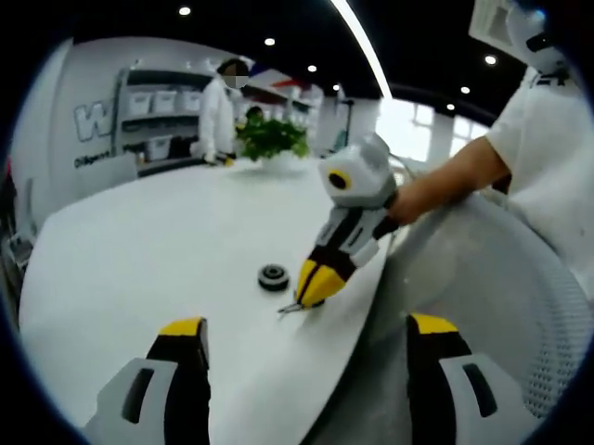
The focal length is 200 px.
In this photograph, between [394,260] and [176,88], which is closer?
[394,260]

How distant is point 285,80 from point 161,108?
9.263 feet

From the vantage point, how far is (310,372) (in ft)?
0.522

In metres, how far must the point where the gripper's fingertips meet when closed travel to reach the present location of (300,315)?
0.123

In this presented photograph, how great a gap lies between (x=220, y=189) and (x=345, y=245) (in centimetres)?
59.9

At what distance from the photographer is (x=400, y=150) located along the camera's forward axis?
164.66 inches

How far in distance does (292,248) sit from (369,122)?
511.9 centimetres

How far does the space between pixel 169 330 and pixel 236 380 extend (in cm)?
11.3

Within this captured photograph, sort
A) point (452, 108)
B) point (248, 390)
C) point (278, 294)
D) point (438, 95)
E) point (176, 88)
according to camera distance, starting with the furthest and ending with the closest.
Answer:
point (452, 108), point (438, 95), point (176, 88), point (278, 294), point (248, 390)

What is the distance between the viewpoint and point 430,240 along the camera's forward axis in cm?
28.3

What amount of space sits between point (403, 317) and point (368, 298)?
0.061 meters

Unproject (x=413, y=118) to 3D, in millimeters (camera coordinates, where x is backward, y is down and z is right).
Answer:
(-3764, -2700, 2715)

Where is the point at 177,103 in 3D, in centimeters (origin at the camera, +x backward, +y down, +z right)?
(-153.6, -137.7, -138.1)

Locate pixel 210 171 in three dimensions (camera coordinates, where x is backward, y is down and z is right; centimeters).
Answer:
(-95.2, -30.1, -49.7)

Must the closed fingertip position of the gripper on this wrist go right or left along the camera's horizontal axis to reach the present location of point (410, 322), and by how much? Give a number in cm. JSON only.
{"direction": "right", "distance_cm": 5.9}

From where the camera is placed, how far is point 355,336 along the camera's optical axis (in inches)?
8.00

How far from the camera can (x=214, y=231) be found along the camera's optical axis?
0.391m

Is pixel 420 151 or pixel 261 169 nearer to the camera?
pixel 261 169

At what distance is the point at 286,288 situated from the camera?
10.56 inches

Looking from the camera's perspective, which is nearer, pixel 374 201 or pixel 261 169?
pixel 374 201

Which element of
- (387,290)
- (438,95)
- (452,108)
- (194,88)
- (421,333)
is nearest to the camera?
(421,333)

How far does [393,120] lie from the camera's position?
4.047 metres

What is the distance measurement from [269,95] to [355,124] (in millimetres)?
2641

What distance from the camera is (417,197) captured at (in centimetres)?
23.9

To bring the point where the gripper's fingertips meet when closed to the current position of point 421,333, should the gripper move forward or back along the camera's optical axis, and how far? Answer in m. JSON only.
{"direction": "back", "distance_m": 0.040}

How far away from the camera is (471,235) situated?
0.619 ft

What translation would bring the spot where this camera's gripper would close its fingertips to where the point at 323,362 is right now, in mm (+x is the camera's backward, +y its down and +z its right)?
(-54, 81, 18)
